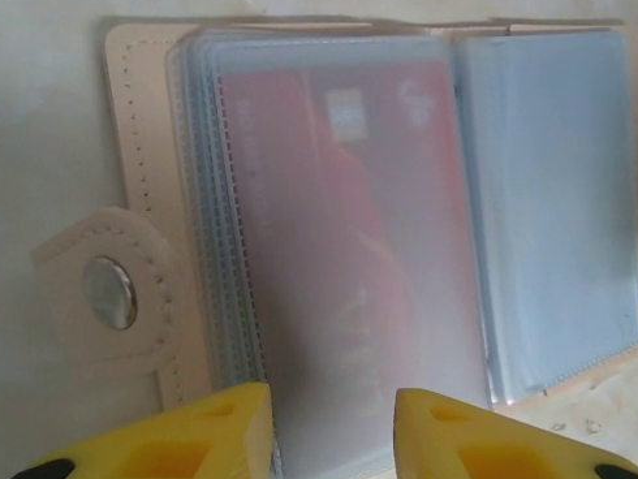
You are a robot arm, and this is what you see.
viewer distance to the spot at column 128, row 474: 7 centimeters.
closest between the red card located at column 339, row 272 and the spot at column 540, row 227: The red card located at column 339, row 272.
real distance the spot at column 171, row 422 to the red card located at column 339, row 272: 5 centimeters.
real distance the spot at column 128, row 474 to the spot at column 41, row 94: 7 centimeters.
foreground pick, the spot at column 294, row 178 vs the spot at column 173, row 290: The spot at column 173, row 290.
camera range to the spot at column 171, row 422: 8 centimeters.
